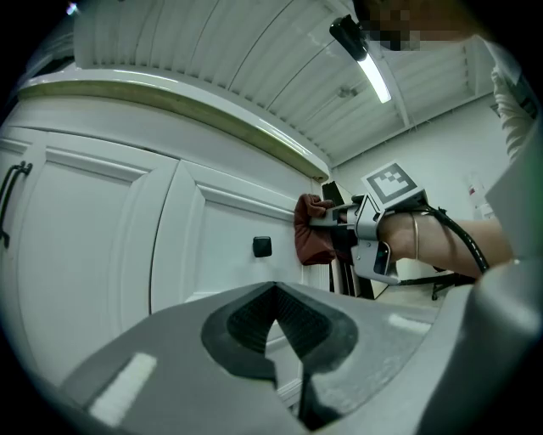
Input: Identify whichever of the spot at pixel column 178, row 263 and the spot at pixel column 260, row 265 lies farther from the camera.
A: the spot at pixel column 178, row 263
B: the spot at pixel column 260, row 265
Output: B
Input: Checking: how far is the spot at pixel column 164, row 253 from my camera right now?
A: 4.9 cm
B: 12.0 cm
C: 18.7 cm
D: 7.7 cm
Output: B
Input: Is the spot at pixel column 348, row 211 nearer to the point the photo was taken from than the spot at pixel column 334, row 166?
A: Yes
B: No
Output: A
Input: Less than 3 cm between the lens and the spot at pixel column 293, row 300?
A: No
B: Yes
Output: A
Input: please estimate depth for the spot at pixel column 307, row 183
A: 33.0 cm
B: 59.4 cm
Output: A
Input: I'd like to know the distance between the spot at pixel column 293, row 300 and the spot at pixel column 334, row 166.
A: 324.5 cm
B: 852.3 cm
C: 200.2 cm
D: 525.9 cm
Output: A
Input: Not the pixel distance, the real one: how far is the spot at pixel column 178, row 263 from the spot at pixel column 164, row 253?
A: 4.4 cm
B: 2.1 cm
C: 9.2 cm
Output: B
